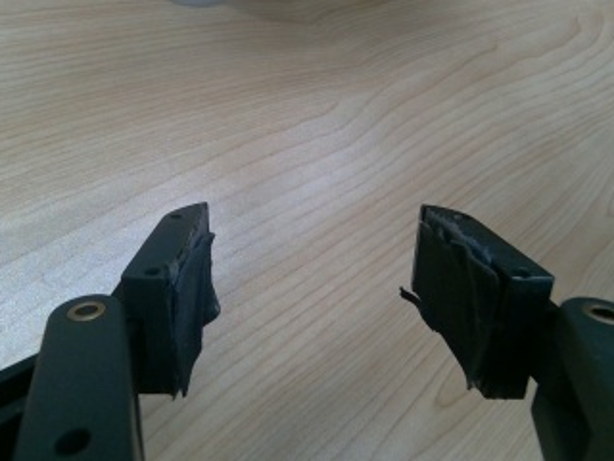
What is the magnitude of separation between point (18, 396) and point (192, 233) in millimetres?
42

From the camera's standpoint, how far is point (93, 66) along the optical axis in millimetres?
153

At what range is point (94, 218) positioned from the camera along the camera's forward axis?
0.435 feet

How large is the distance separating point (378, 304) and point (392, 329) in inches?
0.43

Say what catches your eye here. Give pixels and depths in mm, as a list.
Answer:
- light wooden table (156,116): 157 mm

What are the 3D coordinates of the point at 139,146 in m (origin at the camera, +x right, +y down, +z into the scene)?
(-0.062, -0.031, 0.149)

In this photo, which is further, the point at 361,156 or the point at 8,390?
the point at 361,156

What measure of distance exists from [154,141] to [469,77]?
0.655ft

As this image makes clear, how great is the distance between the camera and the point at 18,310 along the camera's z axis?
11.3cm

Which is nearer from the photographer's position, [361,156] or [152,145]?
[152,145]

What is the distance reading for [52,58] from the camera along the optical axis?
0.482 ft

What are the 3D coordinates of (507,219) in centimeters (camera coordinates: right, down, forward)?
(10.4, -0.5, 22.5)

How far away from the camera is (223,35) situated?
189mm

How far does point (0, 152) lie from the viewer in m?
0.13

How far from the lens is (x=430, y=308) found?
99 millimetres

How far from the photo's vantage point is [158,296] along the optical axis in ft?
0.22

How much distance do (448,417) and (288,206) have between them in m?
0.10
